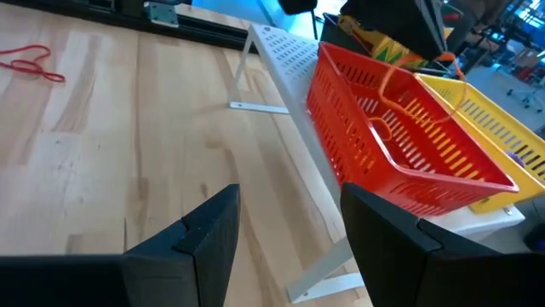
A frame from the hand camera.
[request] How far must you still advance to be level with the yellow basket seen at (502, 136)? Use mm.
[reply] 195 millimetres
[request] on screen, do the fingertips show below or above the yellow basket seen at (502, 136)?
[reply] below
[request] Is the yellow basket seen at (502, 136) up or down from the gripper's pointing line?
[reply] down
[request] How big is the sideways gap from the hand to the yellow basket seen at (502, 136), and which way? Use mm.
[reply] right by 245 millimetres
